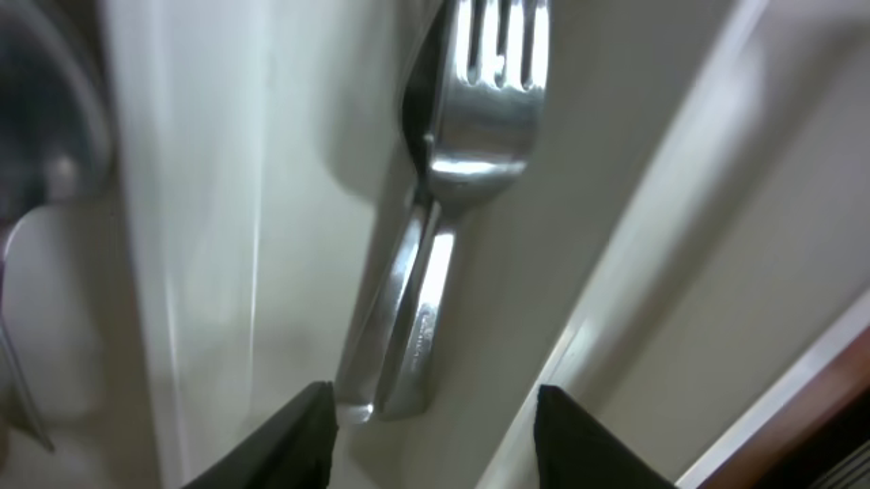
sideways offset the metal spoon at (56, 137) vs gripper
left 9.5 cm

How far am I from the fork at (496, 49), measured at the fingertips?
9.1 cm

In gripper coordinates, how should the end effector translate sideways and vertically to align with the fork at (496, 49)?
right 1.7 cm; up 6.9 cm

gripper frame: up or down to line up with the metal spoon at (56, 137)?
up

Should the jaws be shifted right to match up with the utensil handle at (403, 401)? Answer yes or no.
no

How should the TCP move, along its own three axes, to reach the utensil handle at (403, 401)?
left 1.3 cm; down 7.3 cm; forward 7.6 cm

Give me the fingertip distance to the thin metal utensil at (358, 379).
9.8 cm

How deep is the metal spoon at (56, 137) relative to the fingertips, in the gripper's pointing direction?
3.9 cm

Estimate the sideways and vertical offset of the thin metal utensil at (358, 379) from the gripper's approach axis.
left 3.1 cm; down 5.8 cm

